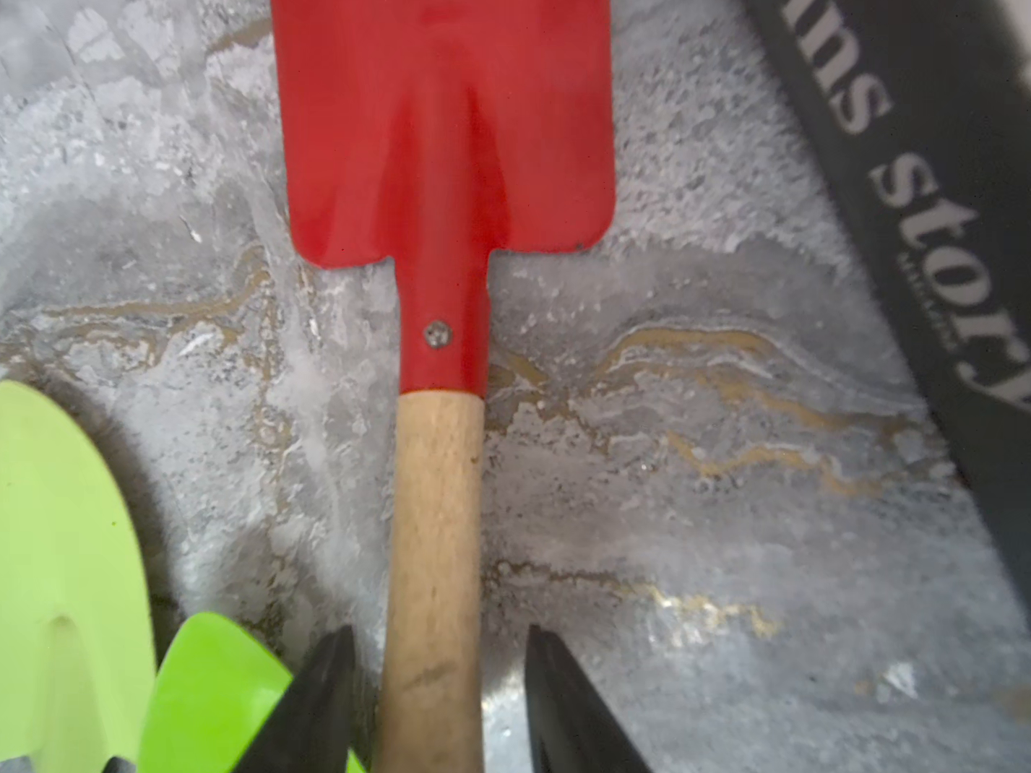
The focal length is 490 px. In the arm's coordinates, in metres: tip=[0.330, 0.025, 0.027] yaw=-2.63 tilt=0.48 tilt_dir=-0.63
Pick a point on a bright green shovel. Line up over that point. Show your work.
Bright green shovel: at (31, 572)
Spot straight below the gripper: (446, 657)
Gap right in the picture: about -0.120 m
Gap up in the picture: about -0.001 m
Picture right, in the arm's axes = (cos(yaw), sin(yaw)) = (cos(-2.63), sin(-2.63)) = (-0.872, -0.490)
Picture up, in the arm's axes = (-sin(yaw), cos(yaw)) = (0.490, -0.872)
Move = gap right * picture right + gap up * picture up = -0.120 * (-0.872, -0.490) + (-0.001) * (0.490, -0.872) = (0.104, 0.060) m
New position = tip + move = (0.330, 0.025) + (0.104, 0.060) = (0.434, 0.085) m
Length of the move = sqrt(0.104^2 + 0.060^2) = 0.120 m
Lined up already (within 0.02 m)? 0.120 >= 0.02, so no
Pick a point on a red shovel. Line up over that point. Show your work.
Red shovel: at (445, 57)
Spot straight below the gripper: (446, 657)
Gap right in the picture: about -0.004 m
Gap up in the picture: about 0.113 m
Picture right, in the arm's axes = (cos(yaw), sin(yaw)) = (cos(-2.63), sin(-2.63)) = (-0.872, -0.490)
Picture up, in the arm's axes = (-sin(yaw), cos(yaw)) = (0.490, -0.872)
Move = gap right * picture right + gap up * picture up = -0.004 * (-0.872, -0.490) + 0.113 * (0.490, -0.872) = (0.059, -0.097) m
New position = tip + move = (0.330, 0.025) + (0.059, -0.097) = (0.389, -0.072) m
Length of the move = sqrt(0.059^2 + (-0.097)^2) = 0.114 m
Lined up already (within 0.02 m)? 0.114 >= 0.02, so no
